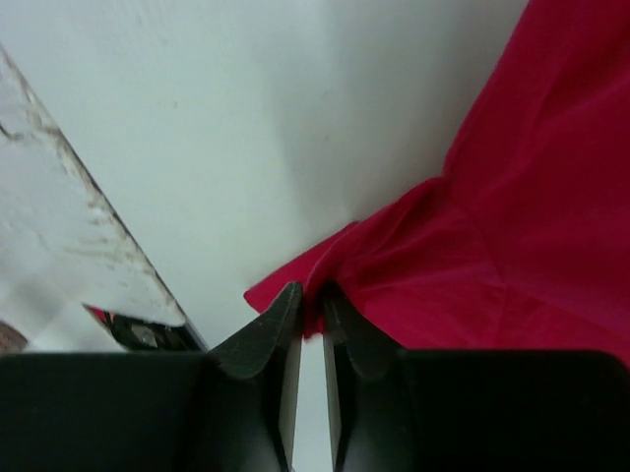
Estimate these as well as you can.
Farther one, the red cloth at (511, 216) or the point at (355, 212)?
The point at (355, 212)
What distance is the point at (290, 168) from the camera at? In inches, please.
6.6 inches
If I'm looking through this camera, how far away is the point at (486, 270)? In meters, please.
0.149 meters
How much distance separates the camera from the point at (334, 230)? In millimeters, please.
183 millimeters
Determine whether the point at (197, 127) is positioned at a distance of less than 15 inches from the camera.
Yes
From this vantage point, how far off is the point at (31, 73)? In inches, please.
6.9 inches
